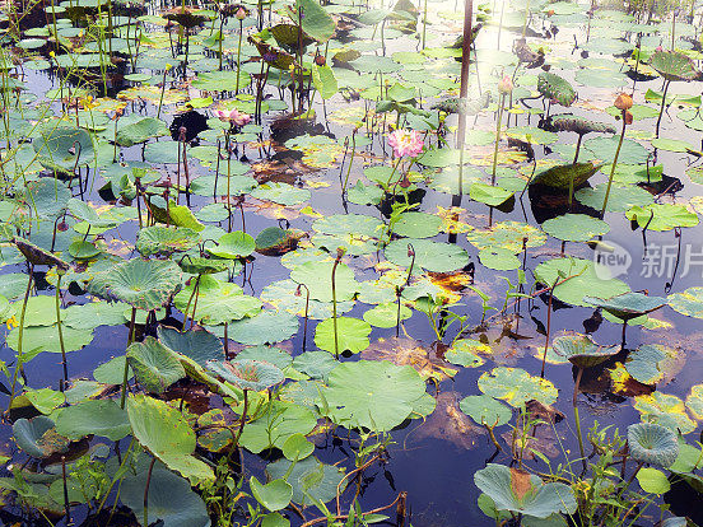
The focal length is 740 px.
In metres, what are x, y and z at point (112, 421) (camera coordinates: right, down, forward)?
(-0.60, 0.40, 1.90)

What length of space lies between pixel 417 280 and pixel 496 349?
0.45m

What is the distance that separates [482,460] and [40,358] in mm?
1433

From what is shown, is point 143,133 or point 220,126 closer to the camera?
point 143,133

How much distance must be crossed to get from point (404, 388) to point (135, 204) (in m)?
1.75

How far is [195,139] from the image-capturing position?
394 centimetres

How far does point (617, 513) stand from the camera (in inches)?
72.2

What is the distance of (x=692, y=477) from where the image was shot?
1886mm

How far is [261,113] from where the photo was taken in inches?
169

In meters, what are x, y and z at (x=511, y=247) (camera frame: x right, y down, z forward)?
(0.66, -0.07, 3.04)

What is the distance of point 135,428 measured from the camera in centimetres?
155

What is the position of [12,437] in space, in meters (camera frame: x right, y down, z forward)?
(-0.95, 0.48, 2.10)

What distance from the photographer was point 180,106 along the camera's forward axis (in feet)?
14.2

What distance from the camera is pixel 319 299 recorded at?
266cm

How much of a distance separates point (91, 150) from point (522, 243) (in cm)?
197

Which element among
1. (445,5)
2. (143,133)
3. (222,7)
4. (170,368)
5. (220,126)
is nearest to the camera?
(170,368)

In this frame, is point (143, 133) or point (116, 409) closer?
point (116, 409)

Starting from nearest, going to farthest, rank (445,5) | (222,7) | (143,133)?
(143,133), (222,7), (445,5)

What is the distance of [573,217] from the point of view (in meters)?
3.21

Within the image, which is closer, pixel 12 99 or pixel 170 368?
pixel 170 368

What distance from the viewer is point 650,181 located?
3569 mm

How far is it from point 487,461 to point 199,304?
113cm

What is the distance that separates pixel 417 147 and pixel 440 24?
10.5ft
